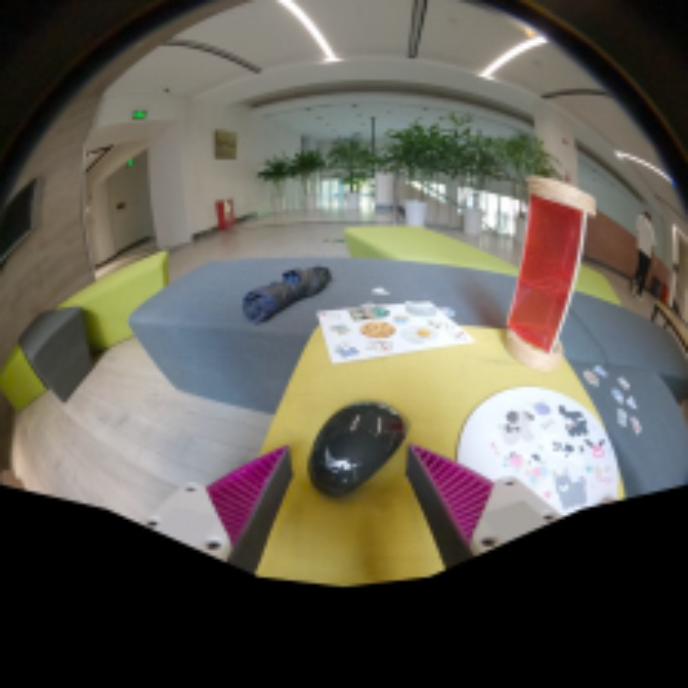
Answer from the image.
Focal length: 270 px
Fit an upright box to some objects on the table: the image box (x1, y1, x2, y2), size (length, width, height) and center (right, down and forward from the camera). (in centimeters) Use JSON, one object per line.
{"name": "black computer mouse", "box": [310, 402, 408, 498], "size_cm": [8.8, 5.5, 3.3], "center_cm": [0.9, 8.7, 20.8]}

